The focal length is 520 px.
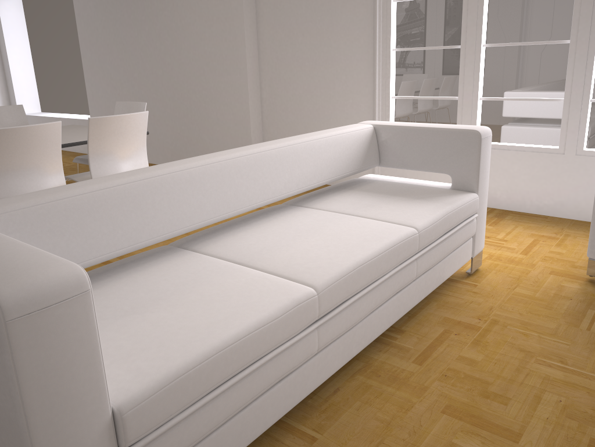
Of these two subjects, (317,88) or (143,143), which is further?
(317,88)

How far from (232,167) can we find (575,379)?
1.63m

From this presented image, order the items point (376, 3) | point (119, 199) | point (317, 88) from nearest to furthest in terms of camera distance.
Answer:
point (119, 199) < point (376, 3) < point (317, 88)

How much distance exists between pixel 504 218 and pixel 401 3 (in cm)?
201

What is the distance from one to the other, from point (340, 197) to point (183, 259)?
1.08 meters

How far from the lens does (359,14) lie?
4.63m

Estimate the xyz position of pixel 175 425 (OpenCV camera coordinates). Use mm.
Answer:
(-308, 537, 1304)

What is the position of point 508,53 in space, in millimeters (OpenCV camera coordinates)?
(1633, -1226, 3984)

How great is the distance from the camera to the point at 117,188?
1.81m

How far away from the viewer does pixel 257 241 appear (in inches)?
84.0

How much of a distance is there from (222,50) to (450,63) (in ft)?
8.12

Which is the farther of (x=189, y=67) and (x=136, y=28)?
(x=136, y=28)

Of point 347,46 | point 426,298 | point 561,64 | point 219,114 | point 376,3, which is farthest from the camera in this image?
point 219,114

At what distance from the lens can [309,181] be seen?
8.59 ft

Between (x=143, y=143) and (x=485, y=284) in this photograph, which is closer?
(x=485, y=284)

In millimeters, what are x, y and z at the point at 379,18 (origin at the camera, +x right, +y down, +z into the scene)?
(714, -1697, 4505)

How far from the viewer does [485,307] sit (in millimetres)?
2622

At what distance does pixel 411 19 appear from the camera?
4.40 meters

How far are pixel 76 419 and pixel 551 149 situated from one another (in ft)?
12.6

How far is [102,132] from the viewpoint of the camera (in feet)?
11.6

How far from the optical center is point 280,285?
1721 mm

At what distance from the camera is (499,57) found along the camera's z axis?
13.2 feet

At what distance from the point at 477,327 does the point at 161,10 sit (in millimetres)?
5194
